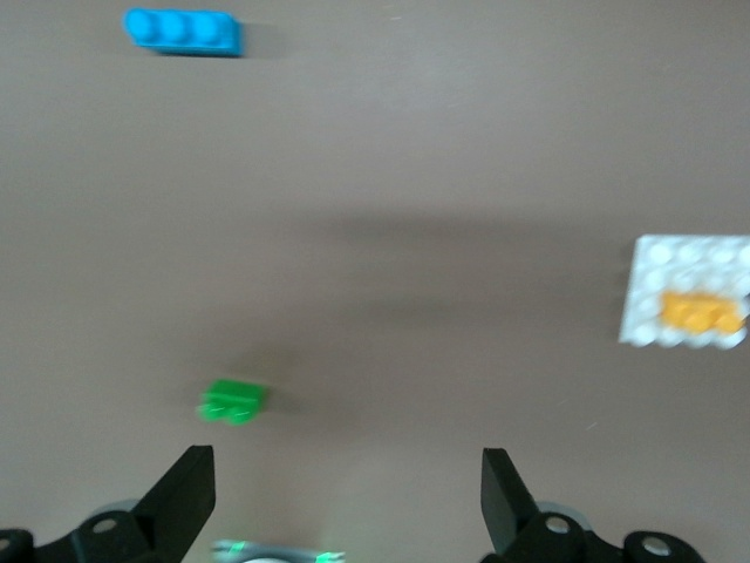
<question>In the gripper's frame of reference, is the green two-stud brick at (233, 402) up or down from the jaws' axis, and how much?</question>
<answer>4.7 inches down.</answer>
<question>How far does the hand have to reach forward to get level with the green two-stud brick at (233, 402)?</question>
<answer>Approx. 15.5 inches.</answer>
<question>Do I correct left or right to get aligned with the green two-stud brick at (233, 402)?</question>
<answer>Left.</answer>
